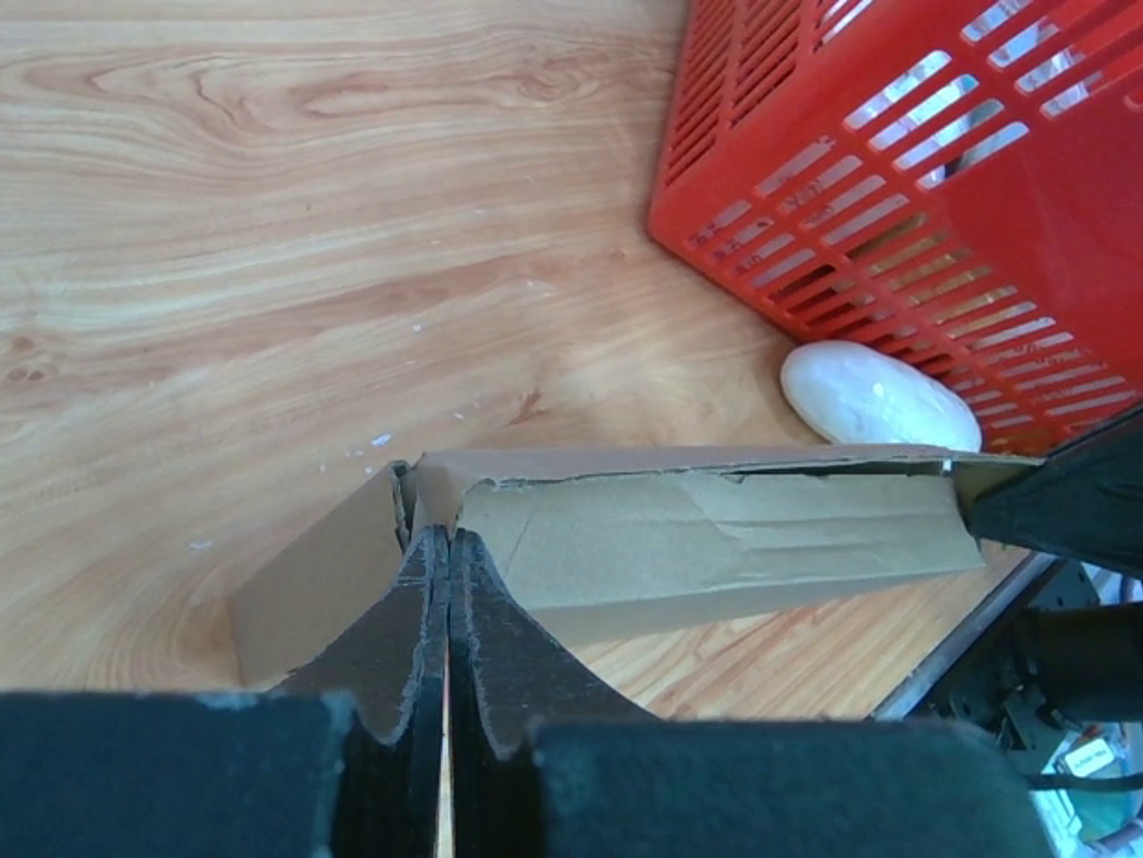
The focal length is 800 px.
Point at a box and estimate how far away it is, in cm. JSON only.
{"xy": [645, 538], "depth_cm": 18.0}
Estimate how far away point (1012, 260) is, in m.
0.350
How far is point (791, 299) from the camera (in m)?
0.416
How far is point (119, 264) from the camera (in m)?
0.278
